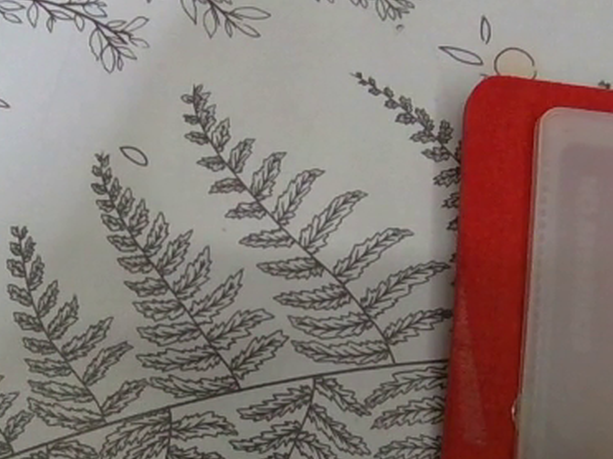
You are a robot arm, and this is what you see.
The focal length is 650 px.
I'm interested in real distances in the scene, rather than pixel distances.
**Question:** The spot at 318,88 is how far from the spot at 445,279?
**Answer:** about 3.9 centimetres

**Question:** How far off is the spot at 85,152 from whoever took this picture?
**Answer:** about 10.6 centimetres

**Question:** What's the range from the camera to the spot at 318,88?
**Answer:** about 11.4 centimetres

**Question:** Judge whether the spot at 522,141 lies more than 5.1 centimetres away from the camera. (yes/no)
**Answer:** yes

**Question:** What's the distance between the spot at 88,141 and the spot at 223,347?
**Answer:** about 4.2 centimetres

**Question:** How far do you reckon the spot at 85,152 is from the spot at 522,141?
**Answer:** about 7.3 centimetres

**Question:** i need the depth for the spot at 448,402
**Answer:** about 10.1 centimetres

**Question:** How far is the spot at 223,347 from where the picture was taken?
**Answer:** about 10.1 centimetres

